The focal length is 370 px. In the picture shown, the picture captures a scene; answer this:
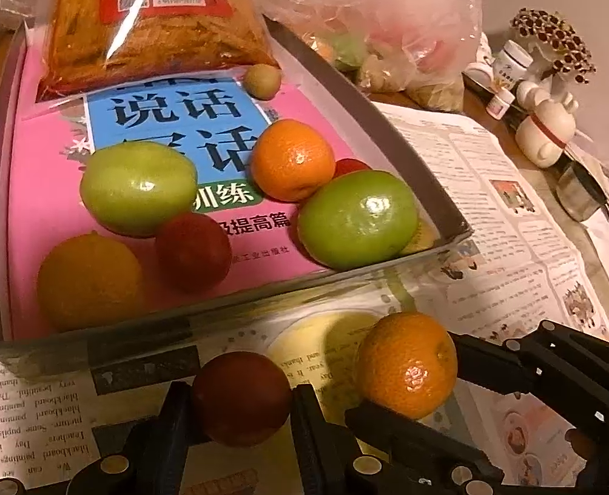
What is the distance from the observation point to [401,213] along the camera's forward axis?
154 mm

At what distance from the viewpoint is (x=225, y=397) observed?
0.099 metres

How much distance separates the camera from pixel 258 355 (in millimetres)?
114

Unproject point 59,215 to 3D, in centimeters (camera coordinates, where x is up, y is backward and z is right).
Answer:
(1.8, -14.4, -11.0)

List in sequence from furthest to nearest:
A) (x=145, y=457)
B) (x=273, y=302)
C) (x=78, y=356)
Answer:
(x=273, y=302) > (x=78, y=356) > (x=145, y=457)

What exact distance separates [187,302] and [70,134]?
0.128 meters

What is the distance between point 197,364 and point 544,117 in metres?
0.498

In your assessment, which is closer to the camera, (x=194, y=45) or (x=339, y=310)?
(x=339, y=310)

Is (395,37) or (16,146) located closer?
(16,146)

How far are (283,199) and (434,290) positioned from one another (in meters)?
0.102

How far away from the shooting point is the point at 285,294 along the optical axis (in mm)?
129

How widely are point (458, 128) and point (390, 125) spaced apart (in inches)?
7.79

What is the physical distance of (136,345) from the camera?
0.117m

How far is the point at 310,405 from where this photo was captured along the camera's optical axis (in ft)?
0.330

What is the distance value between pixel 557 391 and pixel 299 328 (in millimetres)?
119

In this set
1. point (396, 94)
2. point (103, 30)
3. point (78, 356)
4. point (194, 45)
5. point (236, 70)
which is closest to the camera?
point (78, 356)

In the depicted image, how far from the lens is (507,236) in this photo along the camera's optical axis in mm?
281

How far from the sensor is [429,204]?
212 millimetres

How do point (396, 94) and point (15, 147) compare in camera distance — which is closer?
point (15, 147)

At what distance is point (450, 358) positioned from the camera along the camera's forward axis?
0.125 m

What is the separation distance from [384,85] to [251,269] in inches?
10.76

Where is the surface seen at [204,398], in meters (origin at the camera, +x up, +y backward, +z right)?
(-0.044, -0.100, -0.029)

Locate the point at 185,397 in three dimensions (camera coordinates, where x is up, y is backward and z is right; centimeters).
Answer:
(-4.5, -10.1, -3.5)
